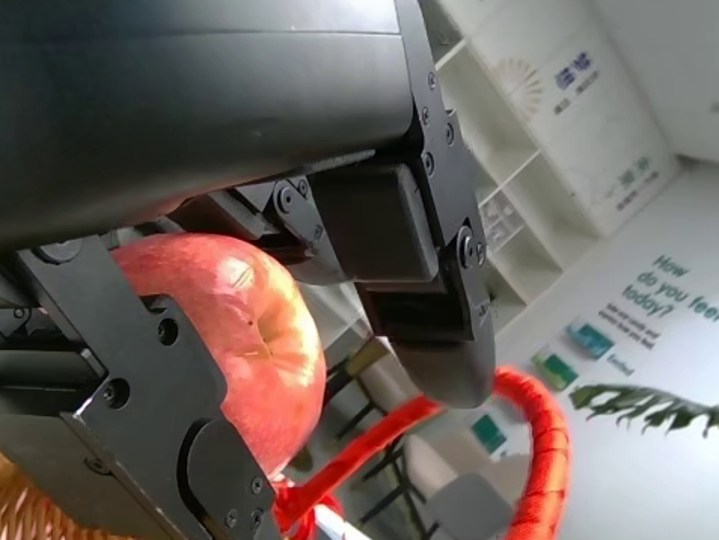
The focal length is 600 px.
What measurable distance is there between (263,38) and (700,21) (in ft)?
10.84

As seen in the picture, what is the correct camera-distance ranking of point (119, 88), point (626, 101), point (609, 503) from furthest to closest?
point (626, 101)
point (609, 503)
point (119, 88)

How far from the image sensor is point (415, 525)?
2.89 meters

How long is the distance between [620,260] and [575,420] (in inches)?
43.66

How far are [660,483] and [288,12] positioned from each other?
9.405 feet

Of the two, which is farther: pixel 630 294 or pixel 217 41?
pixel 630 294

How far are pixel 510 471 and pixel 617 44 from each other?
247.8 cm

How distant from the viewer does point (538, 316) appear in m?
3.74

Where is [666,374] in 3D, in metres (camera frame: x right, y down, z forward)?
(1.500, 0.511, 2.778)

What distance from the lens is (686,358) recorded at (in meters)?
2.76

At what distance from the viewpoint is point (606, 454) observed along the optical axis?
2.73 metres

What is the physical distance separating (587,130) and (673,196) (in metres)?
0.68

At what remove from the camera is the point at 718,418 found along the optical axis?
5.301ft

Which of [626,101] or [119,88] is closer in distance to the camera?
[119,88]

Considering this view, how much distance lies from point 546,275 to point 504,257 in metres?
0.32

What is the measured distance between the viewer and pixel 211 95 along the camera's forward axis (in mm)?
72

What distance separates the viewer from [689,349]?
2.77 m

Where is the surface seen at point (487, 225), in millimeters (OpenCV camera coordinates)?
(825, -284, 3797)

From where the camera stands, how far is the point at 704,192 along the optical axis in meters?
3.39

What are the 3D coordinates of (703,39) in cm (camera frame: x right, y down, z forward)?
(166.2, -111.6, 278.8)

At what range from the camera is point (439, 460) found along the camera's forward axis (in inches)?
113.34

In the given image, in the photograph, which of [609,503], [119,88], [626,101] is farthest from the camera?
[626,101]

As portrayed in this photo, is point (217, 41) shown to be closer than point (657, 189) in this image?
Yes
